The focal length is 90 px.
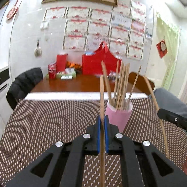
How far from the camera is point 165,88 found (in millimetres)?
1603

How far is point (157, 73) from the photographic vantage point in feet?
4.608

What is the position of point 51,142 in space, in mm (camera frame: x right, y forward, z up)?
(-133, 220, -148)

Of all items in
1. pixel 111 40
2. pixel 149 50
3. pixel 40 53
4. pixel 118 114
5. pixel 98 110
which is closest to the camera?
pixel 118 114

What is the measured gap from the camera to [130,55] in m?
1.068

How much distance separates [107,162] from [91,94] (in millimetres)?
375

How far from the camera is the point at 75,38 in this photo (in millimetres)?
860

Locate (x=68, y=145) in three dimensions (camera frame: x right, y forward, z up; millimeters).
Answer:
(-24, 71, -48)

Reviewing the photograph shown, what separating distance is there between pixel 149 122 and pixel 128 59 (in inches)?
39.37

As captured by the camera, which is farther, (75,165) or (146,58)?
(146,58)

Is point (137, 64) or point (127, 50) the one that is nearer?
point (127, 50)

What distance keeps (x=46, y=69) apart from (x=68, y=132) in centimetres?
93.9

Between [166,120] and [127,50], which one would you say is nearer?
[166,120]

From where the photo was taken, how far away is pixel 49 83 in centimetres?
63.0

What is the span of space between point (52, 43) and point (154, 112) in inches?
45.44

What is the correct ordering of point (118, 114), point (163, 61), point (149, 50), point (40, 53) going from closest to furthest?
point (118, 114)
point (40, 53)
point (149, 50)
point (163, 61)

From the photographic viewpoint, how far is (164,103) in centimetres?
50.2

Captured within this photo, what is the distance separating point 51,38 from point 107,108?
3.340ft

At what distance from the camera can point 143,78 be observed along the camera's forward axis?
84.1 centimetres

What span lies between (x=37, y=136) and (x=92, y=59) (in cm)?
78.4

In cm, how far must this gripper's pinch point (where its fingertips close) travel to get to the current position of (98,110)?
26.3

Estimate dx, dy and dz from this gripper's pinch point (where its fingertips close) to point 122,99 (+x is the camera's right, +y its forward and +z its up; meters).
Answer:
(0.084, 0.152, 0.020)

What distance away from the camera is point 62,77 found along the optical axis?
28.36 inches

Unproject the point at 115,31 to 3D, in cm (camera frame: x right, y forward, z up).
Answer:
(25.5, 88.1, 78.1)

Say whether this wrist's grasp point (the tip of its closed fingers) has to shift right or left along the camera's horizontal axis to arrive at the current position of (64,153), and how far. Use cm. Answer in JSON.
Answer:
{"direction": "left", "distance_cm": 3.8}

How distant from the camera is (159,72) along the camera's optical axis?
1411 millimetres

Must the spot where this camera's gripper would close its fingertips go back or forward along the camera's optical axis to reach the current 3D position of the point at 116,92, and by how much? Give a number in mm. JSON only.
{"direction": "forward", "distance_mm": 159}
